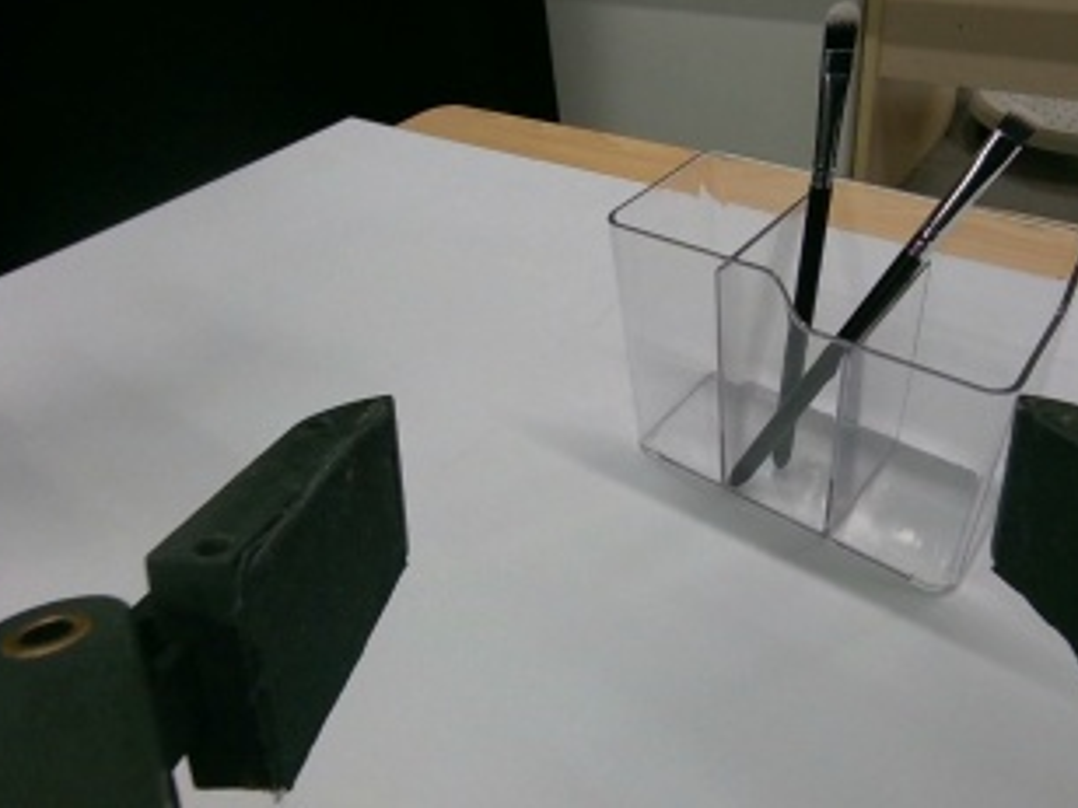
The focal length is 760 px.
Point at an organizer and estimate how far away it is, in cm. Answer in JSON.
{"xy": [883, 484], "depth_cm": 22.5}
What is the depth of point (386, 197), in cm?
50.5
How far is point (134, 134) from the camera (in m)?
1.191
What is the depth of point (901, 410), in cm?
20.5
